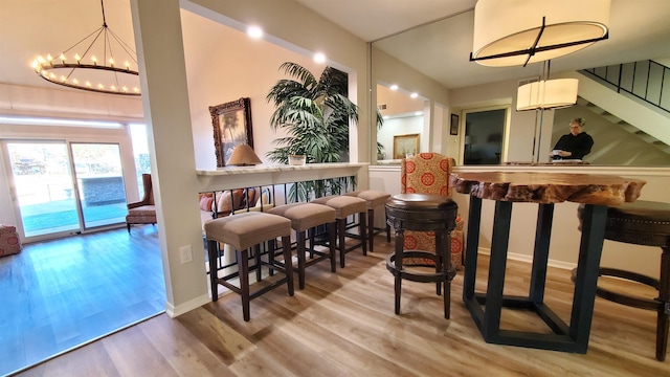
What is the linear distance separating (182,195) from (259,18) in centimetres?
159

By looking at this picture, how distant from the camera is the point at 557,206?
226 cm

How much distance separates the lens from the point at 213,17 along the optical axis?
6.22 ft

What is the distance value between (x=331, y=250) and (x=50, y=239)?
526 cm

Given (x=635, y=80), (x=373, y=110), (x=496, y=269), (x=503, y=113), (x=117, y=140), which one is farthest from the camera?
(x=117, y=140)

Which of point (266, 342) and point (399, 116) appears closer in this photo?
point (266, 342)

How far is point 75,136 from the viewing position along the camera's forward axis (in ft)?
14.8

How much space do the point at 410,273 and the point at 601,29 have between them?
1.63m

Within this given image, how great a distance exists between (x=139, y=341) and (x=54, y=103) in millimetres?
5096

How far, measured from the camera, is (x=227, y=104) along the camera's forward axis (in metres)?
4.82

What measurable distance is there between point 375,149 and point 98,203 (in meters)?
5.58

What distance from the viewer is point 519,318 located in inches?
63.9

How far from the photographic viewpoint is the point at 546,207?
154 centimetres

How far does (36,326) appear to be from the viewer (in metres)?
1.78

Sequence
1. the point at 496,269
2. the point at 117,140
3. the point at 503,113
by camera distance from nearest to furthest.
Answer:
1. the point at 496,269
2. the point at 503,113
3. the point at 117,140

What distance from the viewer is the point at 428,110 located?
3252 millimetres

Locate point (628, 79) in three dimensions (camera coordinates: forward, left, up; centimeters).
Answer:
(196, -232, 86)

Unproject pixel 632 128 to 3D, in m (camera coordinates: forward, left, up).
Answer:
(1.94, -2.33, 0.47)

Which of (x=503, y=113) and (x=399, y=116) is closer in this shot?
(x=503, y=113)

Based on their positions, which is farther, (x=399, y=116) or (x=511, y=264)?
(x=399, y=116)

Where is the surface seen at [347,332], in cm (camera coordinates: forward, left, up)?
(153, -7, -89)

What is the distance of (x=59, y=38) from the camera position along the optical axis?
335 centimetres

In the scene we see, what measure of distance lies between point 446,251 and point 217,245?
1664 millimetres
